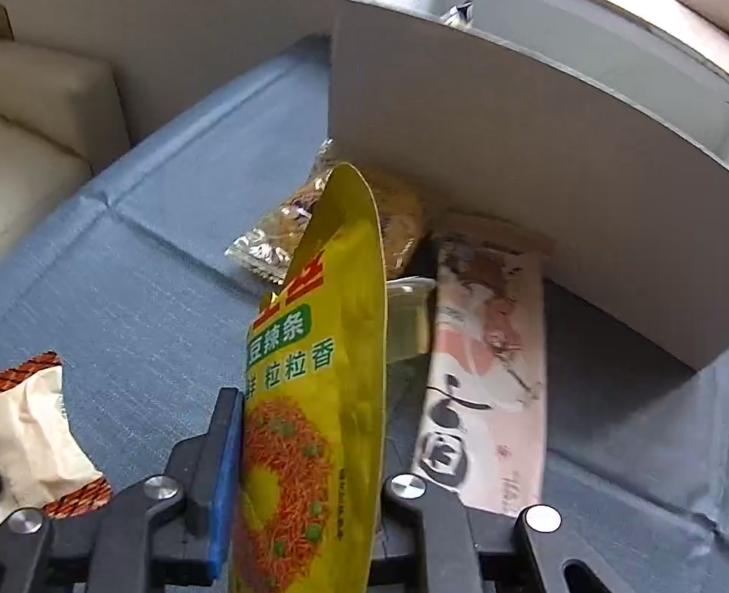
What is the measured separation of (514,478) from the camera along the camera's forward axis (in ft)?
0.527

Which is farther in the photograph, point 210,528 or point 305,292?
point 305,292

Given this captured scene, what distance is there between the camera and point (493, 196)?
0.759 ft

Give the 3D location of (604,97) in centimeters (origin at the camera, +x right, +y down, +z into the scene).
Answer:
(10.8, -8.3, 16.1)

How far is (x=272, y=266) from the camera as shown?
219mm

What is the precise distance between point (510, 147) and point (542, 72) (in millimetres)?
44

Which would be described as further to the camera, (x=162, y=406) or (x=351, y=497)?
(x=162, y=406)

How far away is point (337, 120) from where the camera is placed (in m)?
0.245

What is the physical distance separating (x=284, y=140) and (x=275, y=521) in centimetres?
26.7

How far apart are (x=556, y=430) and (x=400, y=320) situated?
99mm

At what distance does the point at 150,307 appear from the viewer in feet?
0.687

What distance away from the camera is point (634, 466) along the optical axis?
193 millimetres

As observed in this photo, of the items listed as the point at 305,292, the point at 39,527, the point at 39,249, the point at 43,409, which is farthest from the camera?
the point at 39,249

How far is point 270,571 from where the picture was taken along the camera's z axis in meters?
0.080

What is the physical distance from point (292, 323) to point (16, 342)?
0.187 meters

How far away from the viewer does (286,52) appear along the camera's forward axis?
38.3cm

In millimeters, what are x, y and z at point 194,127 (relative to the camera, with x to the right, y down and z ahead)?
(-123, -127, 298)

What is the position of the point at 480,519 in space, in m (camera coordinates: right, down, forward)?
(0.024, 0.042, 0.077)

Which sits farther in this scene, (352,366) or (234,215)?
(234,215)

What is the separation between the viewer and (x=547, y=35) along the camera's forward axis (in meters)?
0.312

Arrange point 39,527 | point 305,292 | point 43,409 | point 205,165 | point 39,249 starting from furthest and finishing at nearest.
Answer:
point 205,165 > point 39,249 > point 43,409 > point 305,292 > point 39,527

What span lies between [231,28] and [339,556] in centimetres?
54.7

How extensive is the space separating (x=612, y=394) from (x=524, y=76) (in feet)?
0.545
